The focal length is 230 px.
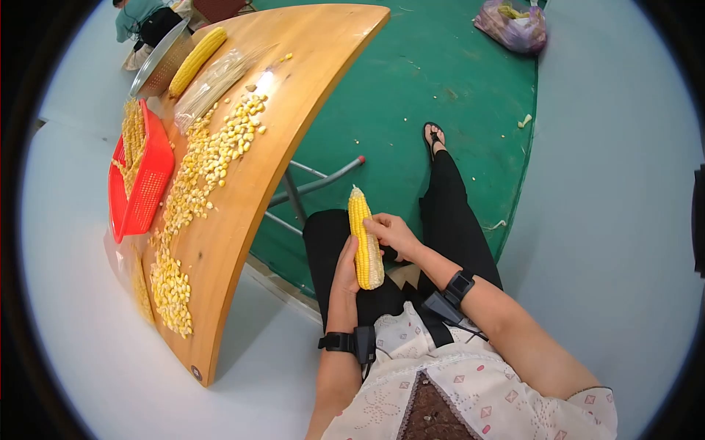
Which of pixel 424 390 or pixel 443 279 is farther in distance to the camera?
pixel 443 279

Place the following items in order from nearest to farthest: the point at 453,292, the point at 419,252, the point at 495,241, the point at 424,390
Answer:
the point at 424,390 → the point at 453,292 → the point at 419,252 → the point at 495,241

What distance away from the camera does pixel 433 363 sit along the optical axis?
0.24m

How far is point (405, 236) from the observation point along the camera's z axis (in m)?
0.39

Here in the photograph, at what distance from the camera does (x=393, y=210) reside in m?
0.96

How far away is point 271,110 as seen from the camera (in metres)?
0.27

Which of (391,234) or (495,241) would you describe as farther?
(495,241)

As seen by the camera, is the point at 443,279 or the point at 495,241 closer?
the point at 443,279

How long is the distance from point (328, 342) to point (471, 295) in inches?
10.29

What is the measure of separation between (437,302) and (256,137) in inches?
14.58

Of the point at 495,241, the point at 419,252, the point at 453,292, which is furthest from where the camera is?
the point at 495,241

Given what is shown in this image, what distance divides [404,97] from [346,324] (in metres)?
1.05

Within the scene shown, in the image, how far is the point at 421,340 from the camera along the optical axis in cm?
31.5

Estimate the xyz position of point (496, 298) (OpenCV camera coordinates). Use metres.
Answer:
(0.206, 0.123, 0.302)

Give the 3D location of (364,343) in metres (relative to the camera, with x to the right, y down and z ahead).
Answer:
(-0.004, 0.206, 0.345)

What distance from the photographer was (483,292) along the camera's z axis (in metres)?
0.32

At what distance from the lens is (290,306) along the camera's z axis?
0.80 meters

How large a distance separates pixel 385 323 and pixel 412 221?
0.62 metres

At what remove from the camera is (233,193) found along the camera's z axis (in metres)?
0.26

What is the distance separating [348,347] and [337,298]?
95 millimetres

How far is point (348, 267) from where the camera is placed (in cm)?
41.0

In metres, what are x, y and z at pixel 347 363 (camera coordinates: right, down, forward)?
(-0.033, 0.244, 0.333)

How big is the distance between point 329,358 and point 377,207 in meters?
0.71
